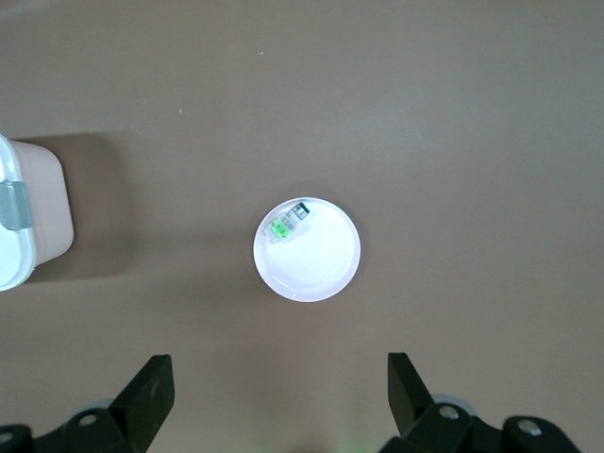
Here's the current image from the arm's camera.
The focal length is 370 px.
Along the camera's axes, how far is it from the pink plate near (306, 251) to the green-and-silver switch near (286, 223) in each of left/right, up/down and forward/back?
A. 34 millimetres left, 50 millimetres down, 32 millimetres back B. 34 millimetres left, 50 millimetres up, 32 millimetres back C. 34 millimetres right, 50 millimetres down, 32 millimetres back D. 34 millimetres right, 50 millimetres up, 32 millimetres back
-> B. 34 millimetres left, 50 millimetres up, 32 millimetres back
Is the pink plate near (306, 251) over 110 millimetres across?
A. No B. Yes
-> B. Yes
